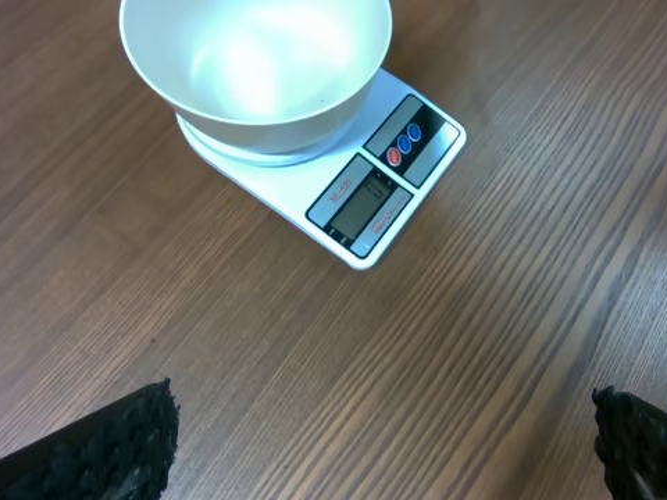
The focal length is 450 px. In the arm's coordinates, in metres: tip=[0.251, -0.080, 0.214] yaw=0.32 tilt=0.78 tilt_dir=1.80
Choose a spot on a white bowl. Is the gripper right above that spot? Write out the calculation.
White bowl: at (260, 67)
Spot straight below the gripper: (364, 402)
Offset right in the picture ~ -0.088 m
Offset up in the picture ~ 0.243 m
Picture right, in the arm's axes = (cos(yaw), sin(yaw)) = (cos(0.32), sin(0.32)) = (0.949, 0.315)
Picture up, in the arm's axes = (-sin(yaw), cos(yaw)) = (-0.315, 0.949)
Move = offset right * picture right + offset up * picture up = -0.088 * (0.949, 0.315) + 0.243 * (-0.315, 0.949) = (-0.160, 0.203) m
Target = tip + move = (0.251, -0.080) + (-0.160, 0.203) = (0.091, 0.123) m
Distance to move = sqrt((-0.160)**2 + 0.203**2) = 0.258 m
Lined up (within 0.02 m)? 0.258 >= 0.02, so no
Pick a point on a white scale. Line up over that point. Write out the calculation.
White scale: at (353, 189)
Spot straight below the gripper: (364, 402)
Offset right in the picture ~ -0.014 m
Offset up in the picture ~ 0.153 m
Picture right, in the arm's axes = (cos(yaw), sin(yaw)) = (cos(0.32), sin(0.32)) = (0.949, 0.315)
Picture up, in the arm's axes = (-sin(yaw), cos(yaw)) = (-0.315, 0.949)
Move = offset right * picture right + offset up * picture up = -0.014 * (0.949, 0.315) + 0.153 * (-0.315, 0.949) = (-0.061, 0.141) m
Target = tip + move = (0.251, -0.080) + (-0.061, 0.141) = (0.190, 0.061) m
Distance to move = sqrt((-0.061)**2 + 0.141**2) = 0.154 m
Lined up before moving (within 0.02 m)? 0.154 >= 0.02, so no
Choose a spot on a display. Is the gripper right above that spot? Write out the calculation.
Display: at (349, 221)
Spot straight below the gripper: (364, 402)
Offset right in the picture ~ -0.016 m
Offset up in the picture ~ 0.127 m
Picture right, in the arm's axes = (cos(yaw), sin(yaw)) = (cos(0.32), sin(0.32)) = (0.949, 0.315)
Picture up, in the arm's axes = (-sin(yaw), cos(yaw)) = (-0.315, 0.949)
Move = offset right * picture right + offset up * picture up = -0.016 * (0.949, 0.315) + 0.127 * (-0.315, 0.949) = (-0.055, 0.115) m
Target = tip + move = (0.251, -0.080) + (-0.055, 0.115) = (0.196, 0.035) m
Distance to move = sqrt((-0.055)**2 + 0.115**2) = 0.127 m
Lined up (within 0.02 m)? 0.127 >= 0.02, so no
